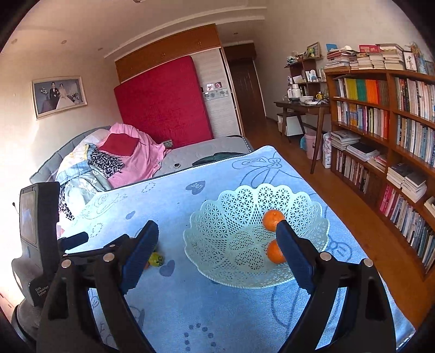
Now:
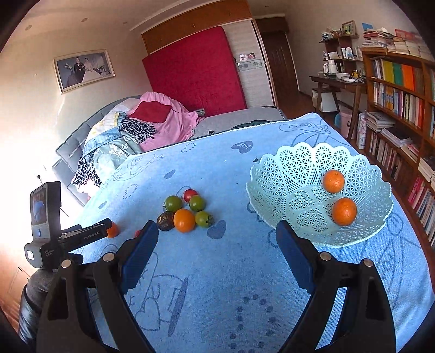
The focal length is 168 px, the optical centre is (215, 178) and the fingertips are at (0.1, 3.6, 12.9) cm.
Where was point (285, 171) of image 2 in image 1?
[226, 214]
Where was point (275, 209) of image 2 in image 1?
[214, 251]
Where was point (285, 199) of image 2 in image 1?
[225, 240]
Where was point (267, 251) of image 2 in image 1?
[208, 287]
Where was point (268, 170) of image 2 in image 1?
[209, 215]
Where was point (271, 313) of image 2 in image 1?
[212, 339]
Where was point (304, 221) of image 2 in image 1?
[241, 260]
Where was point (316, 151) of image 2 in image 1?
[257, 191]
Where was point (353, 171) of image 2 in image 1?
[295, 208]
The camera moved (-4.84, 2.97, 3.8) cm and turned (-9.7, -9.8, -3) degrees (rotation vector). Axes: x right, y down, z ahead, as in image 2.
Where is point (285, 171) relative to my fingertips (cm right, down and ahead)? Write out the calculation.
Match in image 1: (226, 214)
Lens distortion: too large to triangulate
Depth by eye ~ 27.6 cm
Right of the camera ~ 12.2 cm
Down from the camera ~ -1.2 cm
Offset = (right, down, depth) - fingertips = (12.2, -1.2, 27.6) - (0.1, 3.6, 12.9) = (12.1, -4.8, 14.7) cm
Between the fingers? no
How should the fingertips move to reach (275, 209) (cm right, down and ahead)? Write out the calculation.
Match in image 1: (214, 251)
Lens distortion: too large to triangulate
Depth by eye ~ 22.8 cm
Right of the camera ~ 8.7 cm
Down from the camera ~ 4.5 cm
Offset = (right, down, depth) - fingertips = (8.7, 4.5, 22.8) - (0.1, 3.6, 12.9) = (8.6, 0.9, 9.9) cm
Between the fingers? no
